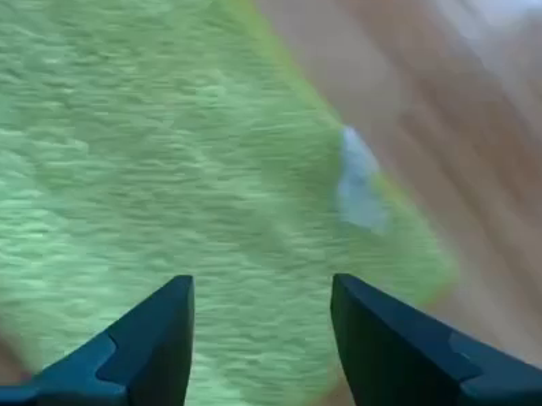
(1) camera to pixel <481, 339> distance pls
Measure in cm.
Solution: From where the picture was taken, pixel <481, 339> is about 19.6 cm away.
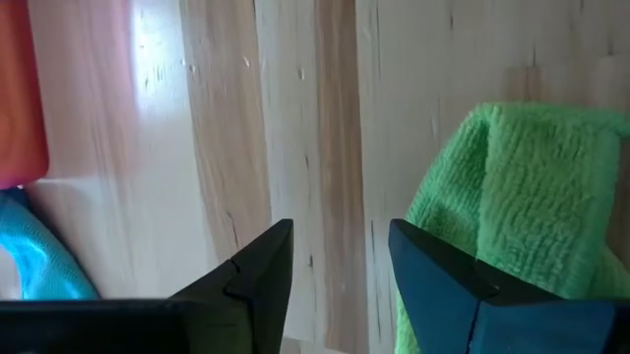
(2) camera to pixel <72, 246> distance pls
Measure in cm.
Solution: From where the picture was taken, pixel <72, 246> is about 22.7 cm away.
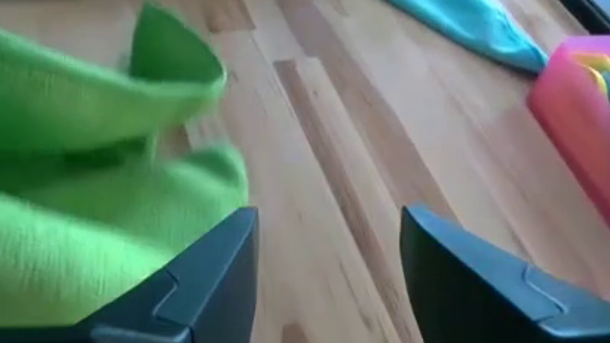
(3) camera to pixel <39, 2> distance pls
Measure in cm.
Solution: From where the picture was taken, pixel <39, 2> is about 37.7 cm away.
